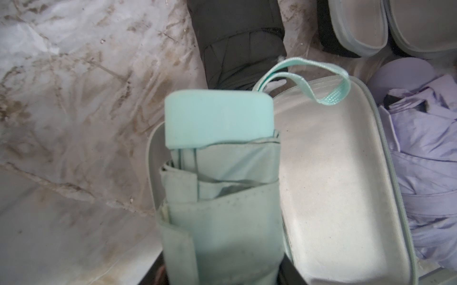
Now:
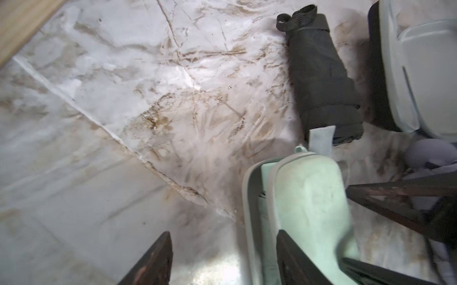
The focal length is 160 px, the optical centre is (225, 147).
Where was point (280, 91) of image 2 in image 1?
[180, 32]
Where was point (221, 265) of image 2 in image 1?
[122, 258]
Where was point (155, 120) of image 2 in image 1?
[4, 108]
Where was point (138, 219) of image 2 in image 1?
[11, 229]
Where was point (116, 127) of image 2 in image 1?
out of view
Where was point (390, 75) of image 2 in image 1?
out of view
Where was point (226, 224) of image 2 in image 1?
[122, 216]
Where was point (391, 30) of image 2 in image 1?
out of view
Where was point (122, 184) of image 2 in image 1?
out of view
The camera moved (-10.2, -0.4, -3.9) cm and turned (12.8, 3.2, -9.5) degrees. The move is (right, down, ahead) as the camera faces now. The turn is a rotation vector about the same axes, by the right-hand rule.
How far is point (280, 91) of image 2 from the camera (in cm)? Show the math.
Same point in image 1: (180, 32)
Lens distortion: small, but non-square pixels can throw off triangulation
Estimated depth ~ 19.7 cm
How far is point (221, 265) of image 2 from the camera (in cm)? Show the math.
Same point in image 1: (122, 258)
Lens distortion: small, but non-square pixels can throw off triangulation
Estimated depth ~ 14.3 cm
